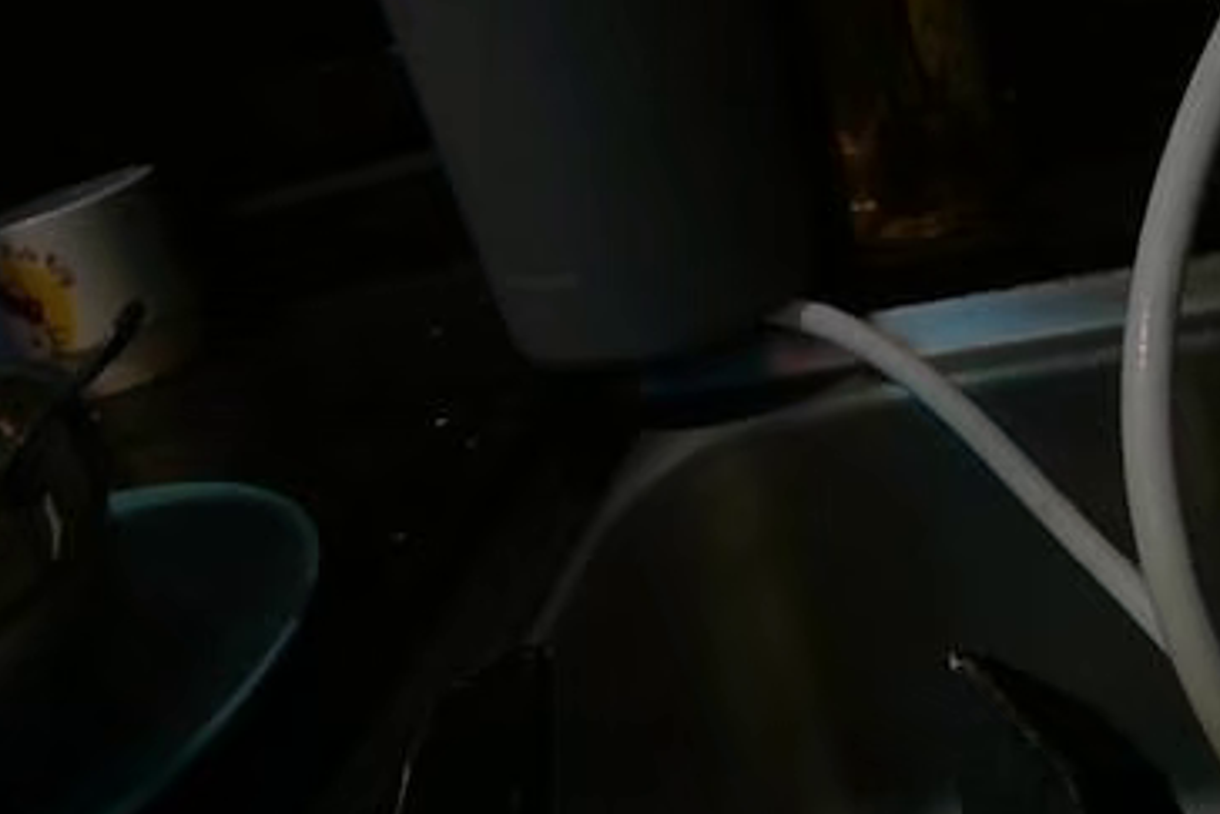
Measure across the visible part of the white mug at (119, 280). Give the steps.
True size ≈ 7.3 cm
Edge pixels: (20, 320), (182, 256)
Apparent size = sqrt((182 - 20)^2 + (320 - 256)^2) = 174 px
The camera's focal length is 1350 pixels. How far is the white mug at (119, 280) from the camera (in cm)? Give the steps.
Depth = focal length * true size / apparent size = 1350 * 7.3 / 174 = 56.6 cm
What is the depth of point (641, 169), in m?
0.407
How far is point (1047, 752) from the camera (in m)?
0.090
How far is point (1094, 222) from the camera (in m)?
0.442
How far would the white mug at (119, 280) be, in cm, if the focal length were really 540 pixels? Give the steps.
Depth = focal length * true size / apparent size = 540 * 7.3 / 174 = 22.7 cm
